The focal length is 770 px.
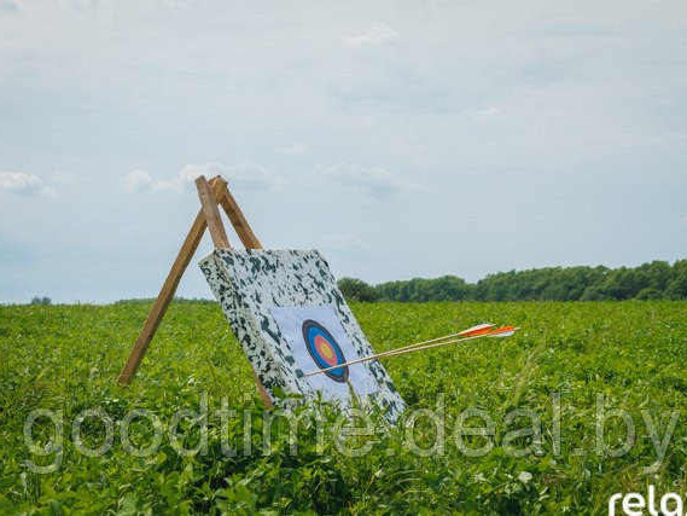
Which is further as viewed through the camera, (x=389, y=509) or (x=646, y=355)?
(x=646, y=355)

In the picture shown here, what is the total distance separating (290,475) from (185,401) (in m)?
1.99

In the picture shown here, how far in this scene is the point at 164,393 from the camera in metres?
6.39

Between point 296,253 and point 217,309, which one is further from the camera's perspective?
point 217,309

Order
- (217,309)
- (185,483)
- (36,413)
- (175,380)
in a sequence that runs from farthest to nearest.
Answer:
(217,309) > (175,380) > (36,413) > (185,483)

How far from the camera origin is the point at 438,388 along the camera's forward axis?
8349mm

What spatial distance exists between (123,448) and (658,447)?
3.97 meters

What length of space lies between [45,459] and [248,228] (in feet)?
9.76

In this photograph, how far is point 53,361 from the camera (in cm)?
960

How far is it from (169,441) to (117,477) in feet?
1.32

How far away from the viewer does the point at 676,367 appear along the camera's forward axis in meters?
10.3

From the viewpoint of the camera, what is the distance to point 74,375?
8217mm

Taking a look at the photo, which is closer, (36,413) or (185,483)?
(185,483)

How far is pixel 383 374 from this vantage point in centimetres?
736

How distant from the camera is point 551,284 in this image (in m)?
38.6

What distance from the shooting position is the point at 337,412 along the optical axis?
5215mm

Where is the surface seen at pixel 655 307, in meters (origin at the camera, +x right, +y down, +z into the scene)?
(8.63, 1.37, 21.15)

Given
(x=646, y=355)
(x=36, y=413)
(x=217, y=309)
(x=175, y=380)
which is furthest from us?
(x=217, y=309)

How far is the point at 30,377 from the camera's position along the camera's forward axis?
7489mm

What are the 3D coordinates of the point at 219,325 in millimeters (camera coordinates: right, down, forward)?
(-2616, 1423, 16153)

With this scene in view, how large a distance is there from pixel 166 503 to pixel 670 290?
39017mm

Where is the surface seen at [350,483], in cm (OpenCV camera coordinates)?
(4, 135, 459)

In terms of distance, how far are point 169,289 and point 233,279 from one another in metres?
1.60
